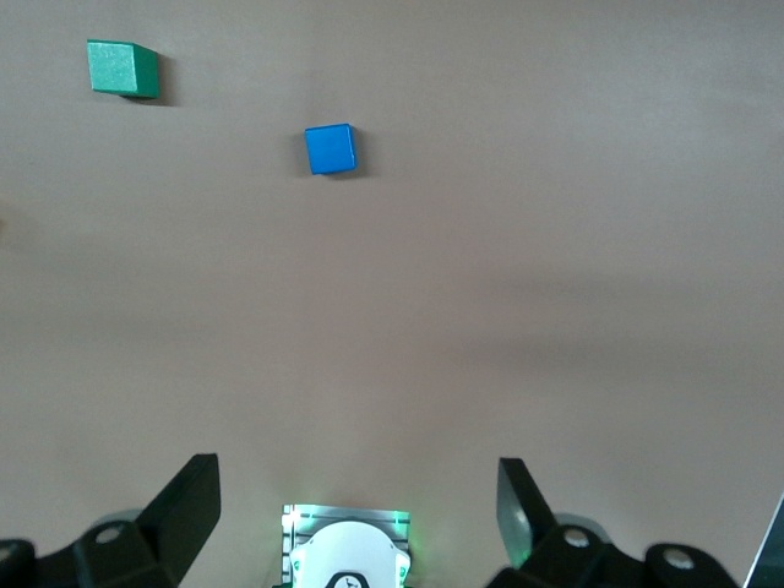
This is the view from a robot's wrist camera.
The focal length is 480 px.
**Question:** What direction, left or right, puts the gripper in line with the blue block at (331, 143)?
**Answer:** left

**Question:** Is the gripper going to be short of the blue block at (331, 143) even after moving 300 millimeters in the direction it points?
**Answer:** yes

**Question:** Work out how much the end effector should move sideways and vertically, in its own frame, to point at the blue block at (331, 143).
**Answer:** left by 55 millimeters / up by 184 millimeters

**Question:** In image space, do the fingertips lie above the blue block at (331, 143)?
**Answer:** no

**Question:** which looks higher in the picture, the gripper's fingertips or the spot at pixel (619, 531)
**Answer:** the gripper's fingertips

